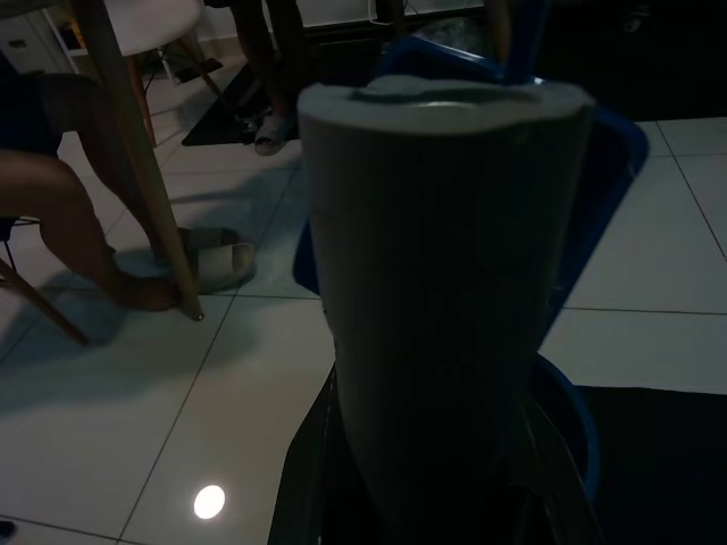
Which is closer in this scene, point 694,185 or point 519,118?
point 519,118

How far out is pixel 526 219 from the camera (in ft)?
0.21

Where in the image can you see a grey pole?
(437,273)

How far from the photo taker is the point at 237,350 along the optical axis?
991 mm

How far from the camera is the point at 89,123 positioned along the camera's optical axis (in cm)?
97.5

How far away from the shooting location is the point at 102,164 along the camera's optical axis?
1038mm

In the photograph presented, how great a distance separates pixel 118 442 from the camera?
88.8 cm

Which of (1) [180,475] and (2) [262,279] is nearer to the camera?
(1) [180,475]

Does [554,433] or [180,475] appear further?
[180,475]

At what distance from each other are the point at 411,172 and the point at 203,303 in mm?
1123

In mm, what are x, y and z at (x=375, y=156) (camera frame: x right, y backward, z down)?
(1, -61, -15)

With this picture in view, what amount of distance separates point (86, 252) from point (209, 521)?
1.879 feet

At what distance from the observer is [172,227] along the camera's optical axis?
0.97 meters

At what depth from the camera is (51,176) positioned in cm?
81.9

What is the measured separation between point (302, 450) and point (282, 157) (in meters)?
1.52

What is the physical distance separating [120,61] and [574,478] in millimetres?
967

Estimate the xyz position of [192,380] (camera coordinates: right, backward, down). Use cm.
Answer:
(-36.0, -95.7, 22.5)

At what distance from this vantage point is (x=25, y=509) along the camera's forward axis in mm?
831
